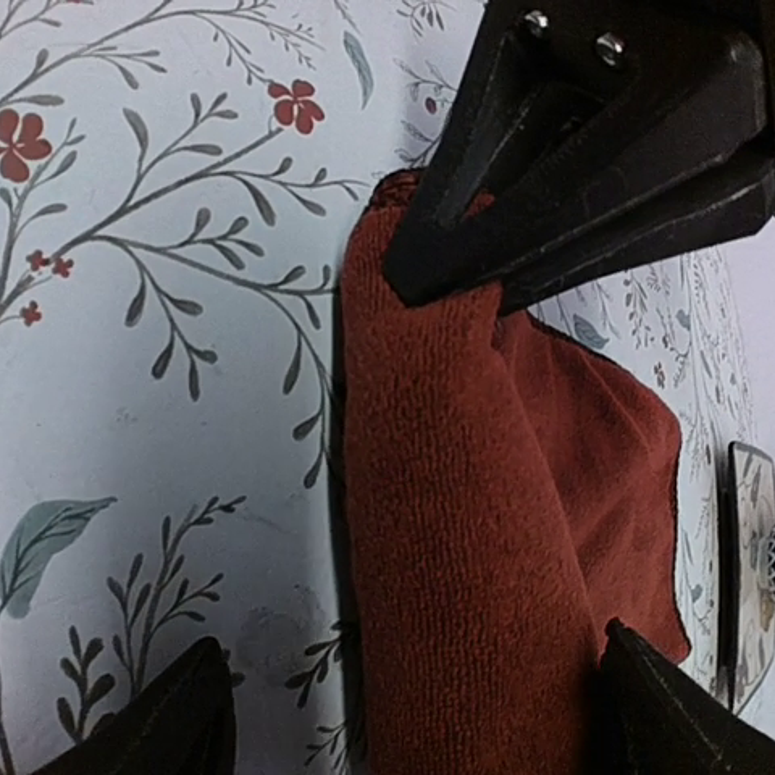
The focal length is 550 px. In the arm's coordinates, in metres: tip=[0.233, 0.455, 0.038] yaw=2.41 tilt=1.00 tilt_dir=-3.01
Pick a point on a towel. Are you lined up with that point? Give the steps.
Towel: at (512, 459)
Where the gripper would land if lowered straight down: (416, 664)
Gap right in the image ≈ 0.011 m
Gap up in the image ≈ 0.038 m
Image right, in the arm's axes = (cos(yaw), sin(yaw)) = (cos(2.41), sin(2.41)) = (-0.744, 0.668)
Image up, in the arm's axes = (-sin(yaw), cos(yaw)) = (-0.668, -0.744)
Move = gap right * image right + gap up * image up = 0.011 * (-0.744, 0.668) + 0.038 * (-0.668, -0.744) = (-0.034, -0.021) m
Target = tip + move = (0.233, 0.455) + (-0.034, -0.021) = (0.199, 0.434) m
Distance to move = sqrt((-0.034)^2 + (-0.021)^2) = 0.040 m
Lined up (within 0.02 m)? 0.040 >= 0.02, so no
